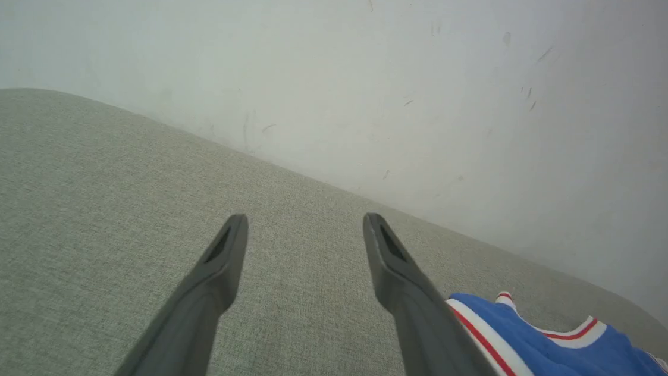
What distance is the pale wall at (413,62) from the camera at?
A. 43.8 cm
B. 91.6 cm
A.
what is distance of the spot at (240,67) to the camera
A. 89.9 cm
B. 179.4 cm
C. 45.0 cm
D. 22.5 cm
C.
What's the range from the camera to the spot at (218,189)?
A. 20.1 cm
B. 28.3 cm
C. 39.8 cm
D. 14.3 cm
B.
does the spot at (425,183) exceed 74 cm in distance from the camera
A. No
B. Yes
A.
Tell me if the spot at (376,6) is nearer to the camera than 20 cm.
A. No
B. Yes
A.
